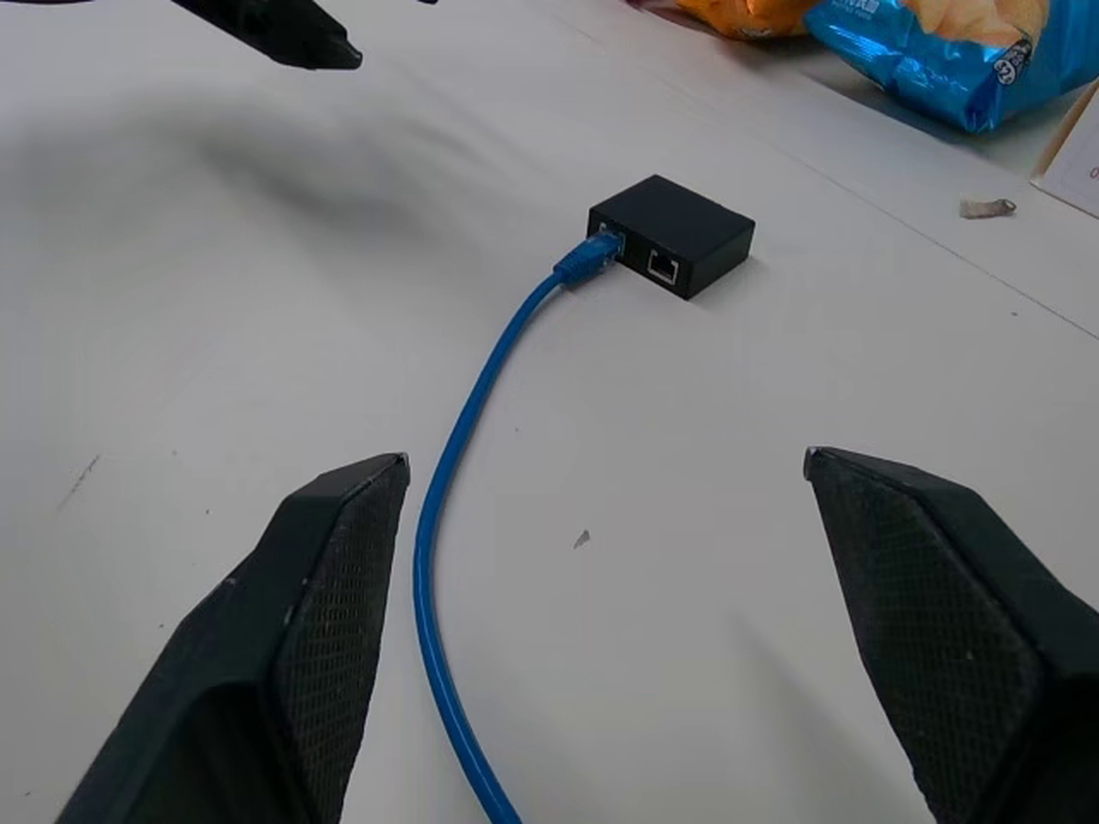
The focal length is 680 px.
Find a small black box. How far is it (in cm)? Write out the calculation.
Pixel: (684, 239)
Endpoints: (602, 203), (733, 266)
Apparent size = sqrt((733 - 602)^2 + (266 - 203)^2) = 145 px
True size ≈ 5.9 cm
Depth = focal length * true size / apparent size = 680 * 5.9 / 145 = 27.7 cm
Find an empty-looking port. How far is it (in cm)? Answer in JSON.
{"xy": [661, 266], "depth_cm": 26.6}
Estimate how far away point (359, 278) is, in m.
0.265
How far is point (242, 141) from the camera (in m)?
0.332
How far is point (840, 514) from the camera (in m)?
0.093
